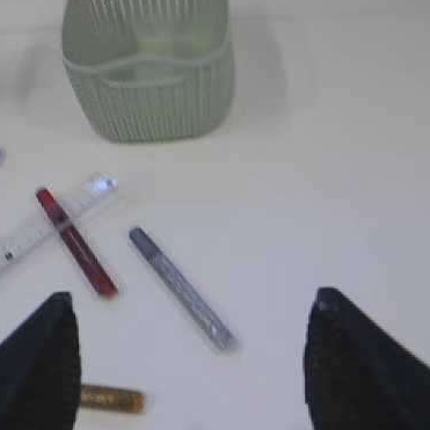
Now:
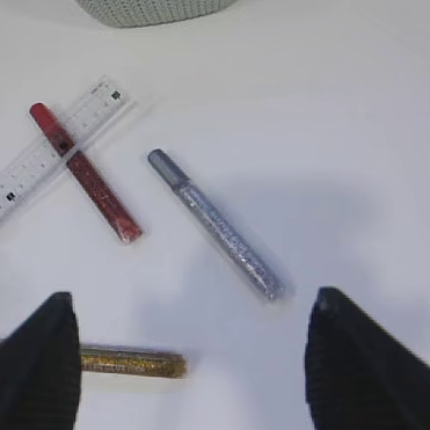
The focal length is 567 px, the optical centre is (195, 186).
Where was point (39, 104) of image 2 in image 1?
[44, 188]
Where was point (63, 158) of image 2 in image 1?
[57, 228]
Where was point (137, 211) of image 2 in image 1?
[115, 275]
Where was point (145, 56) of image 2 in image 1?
[136, 162]
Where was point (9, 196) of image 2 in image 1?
[8, 255]
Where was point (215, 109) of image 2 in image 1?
[188, 203]
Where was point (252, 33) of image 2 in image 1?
[222, 152]
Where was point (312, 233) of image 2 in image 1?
[261, 299]
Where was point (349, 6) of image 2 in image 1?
[298, 139]
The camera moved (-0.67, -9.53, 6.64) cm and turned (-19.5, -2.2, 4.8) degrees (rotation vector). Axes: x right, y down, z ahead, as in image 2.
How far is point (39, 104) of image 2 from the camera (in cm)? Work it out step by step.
In image 1: (44, 188)
Lens distortion: small
With the camera's turn undone = (44, 188) rotated by (19.5, 2.2, -4.8) degrees = (52, 1)
Parallax in y = 1 - 104 = -103 px
Pixels from centre = 1 - 186 = -185 px
Depth = (focal length * move down - pixels from centre * move ahead) / parallax = (567 * (-9.53) - (-185) * 6.64) / (-103) = (-5403.51 - (-1228.4)) / (-103) = -4175.11 / (-103) = 40.5 cm
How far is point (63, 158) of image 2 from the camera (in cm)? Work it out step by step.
In image 1: (57, 228)
Lens distortion: small
With the camera's turn undone = (57, 228) rotated by (19.5, 2.2, -4.8) degrees = (72, 43)
Parallax in y = 43 - 158 = -115 px
Pixels from centre = 43 - 186 = -143 px
Depth = (focal length * move down - pixels from centre * move ahead) / parallax = (567 * (-9.53) - (-143) * 6.64) / (-115) = (-5403.51 - (-949.52)) / (-115) = -4453.99 / (-115) = 38.7 cm
